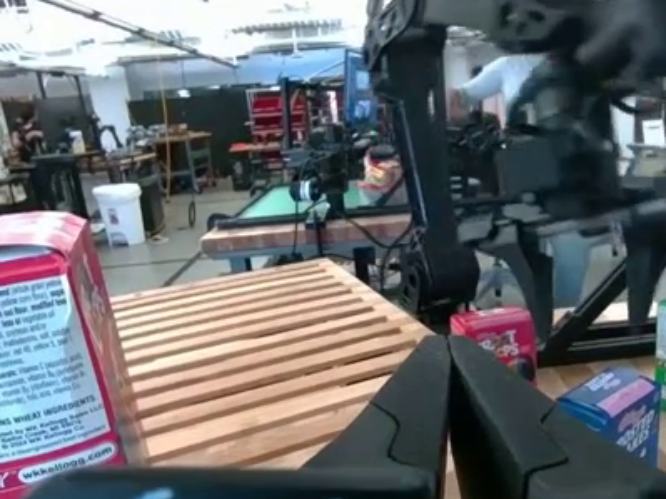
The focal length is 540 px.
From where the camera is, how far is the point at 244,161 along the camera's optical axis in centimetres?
529.9

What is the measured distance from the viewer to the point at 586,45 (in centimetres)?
34.6

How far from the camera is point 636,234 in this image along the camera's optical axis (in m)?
0.329

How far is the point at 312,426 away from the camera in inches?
10.92

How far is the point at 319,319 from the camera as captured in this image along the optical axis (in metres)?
0.427

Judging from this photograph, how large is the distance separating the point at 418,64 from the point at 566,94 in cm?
26.6

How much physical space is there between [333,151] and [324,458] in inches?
68.81

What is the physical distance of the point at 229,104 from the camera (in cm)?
521.9

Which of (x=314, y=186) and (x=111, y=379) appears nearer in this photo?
(x=111, y=379)

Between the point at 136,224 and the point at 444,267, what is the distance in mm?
4699

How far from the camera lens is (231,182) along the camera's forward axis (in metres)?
5.295

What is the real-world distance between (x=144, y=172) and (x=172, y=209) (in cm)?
41.2

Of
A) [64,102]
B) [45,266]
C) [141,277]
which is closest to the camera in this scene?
[45,266]

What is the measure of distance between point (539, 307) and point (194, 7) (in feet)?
17.422

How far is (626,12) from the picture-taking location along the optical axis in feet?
1.014

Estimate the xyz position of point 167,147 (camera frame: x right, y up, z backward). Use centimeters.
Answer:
(-147.5, 91.9, -517.2)

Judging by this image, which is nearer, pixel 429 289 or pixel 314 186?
pixel 429 289

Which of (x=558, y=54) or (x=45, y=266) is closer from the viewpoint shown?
(x=45, y=266)

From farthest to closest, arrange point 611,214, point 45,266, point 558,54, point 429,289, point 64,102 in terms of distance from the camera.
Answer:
point 64,102 → point 429,289 → point 558,54 → point 611,214 → point 45,266

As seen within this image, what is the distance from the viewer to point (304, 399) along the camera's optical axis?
306 millimetres

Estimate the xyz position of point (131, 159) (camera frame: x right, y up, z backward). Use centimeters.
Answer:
(-179.0, 80.5, -515.7)

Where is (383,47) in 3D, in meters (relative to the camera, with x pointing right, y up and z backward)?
(0.057, 0.221, -0.598)

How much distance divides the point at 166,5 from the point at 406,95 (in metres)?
5.071
